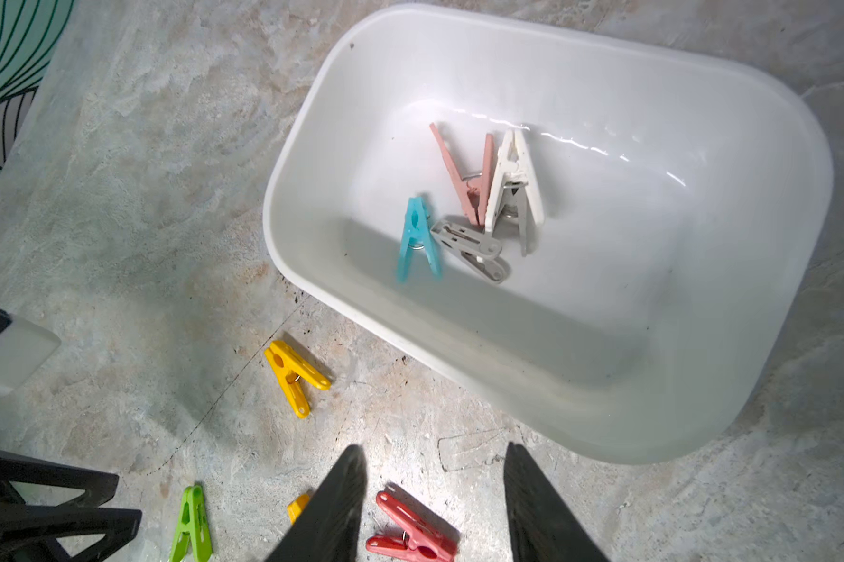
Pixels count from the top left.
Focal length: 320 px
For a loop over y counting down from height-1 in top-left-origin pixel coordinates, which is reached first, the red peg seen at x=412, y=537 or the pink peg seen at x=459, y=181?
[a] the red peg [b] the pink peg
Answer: [a]
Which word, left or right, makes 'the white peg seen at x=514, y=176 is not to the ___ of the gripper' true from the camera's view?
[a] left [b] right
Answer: [a]
